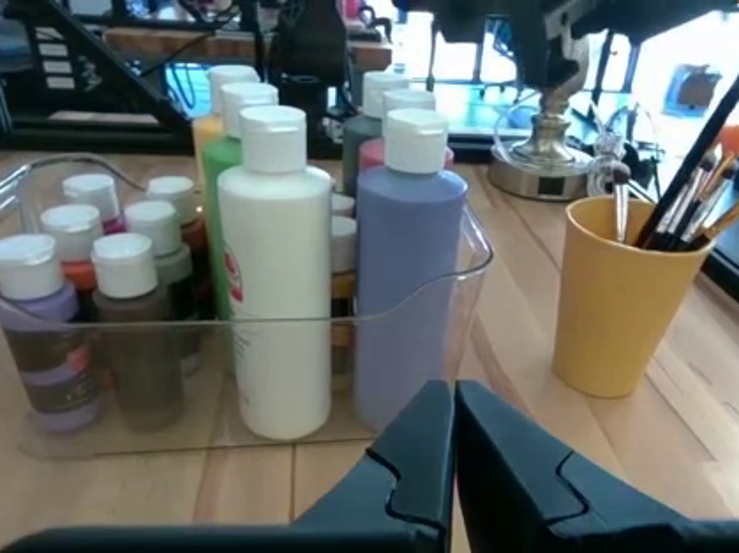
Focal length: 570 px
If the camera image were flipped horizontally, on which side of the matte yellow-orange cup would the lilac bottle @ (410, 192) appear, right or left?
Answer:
right
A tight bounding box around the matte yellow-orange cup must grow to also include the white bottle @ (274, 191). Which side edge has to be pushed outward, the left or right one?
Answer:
left
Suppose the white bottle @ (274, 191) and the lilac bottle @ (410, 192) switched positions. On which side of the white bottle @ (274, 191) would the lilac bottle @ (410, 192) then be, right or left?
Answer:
left
